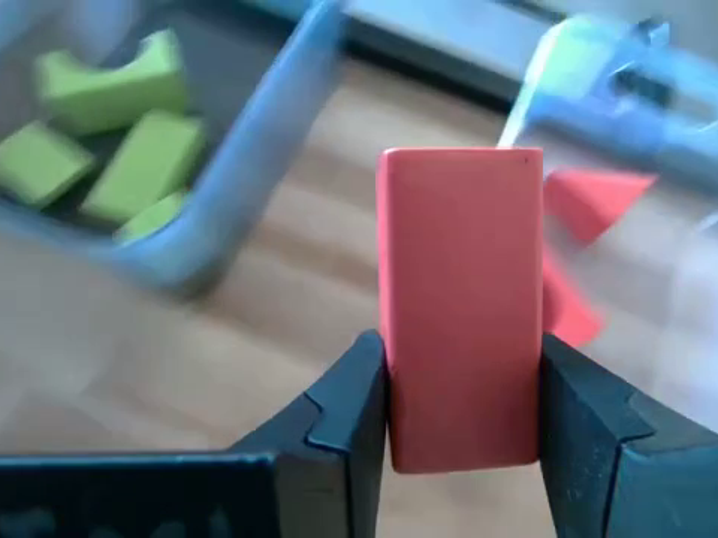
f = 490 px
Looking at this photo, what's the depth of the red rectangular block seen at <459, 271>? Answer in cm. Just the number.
8.8
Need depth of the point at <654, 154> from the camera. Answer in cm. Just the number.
27.2
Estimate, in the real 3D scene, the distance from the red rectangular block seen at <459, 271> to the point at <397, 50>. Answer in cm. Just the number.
24.5
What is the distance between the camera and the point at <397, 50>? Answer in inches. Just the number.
11.6
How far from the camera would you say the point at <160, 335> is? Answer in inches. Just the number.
9.2
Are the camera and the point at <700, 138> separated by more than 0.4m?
no
